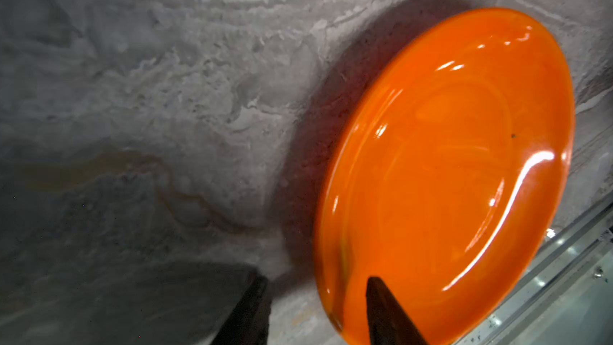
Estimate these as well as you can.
What's the horizontal offset of the orange plate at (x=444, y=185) from the tool tip in this view in centimeters? -> right: 6.2 centimetres
How far ahead, along the approach direction, is the orange plate from the gripper fingers in centimeters? -> 3.6 centimetres
From the wrist camera's point of view, how high or low is the orange plate relative to the gripper's aim in centimeters? -> up: 2.2 centimetres
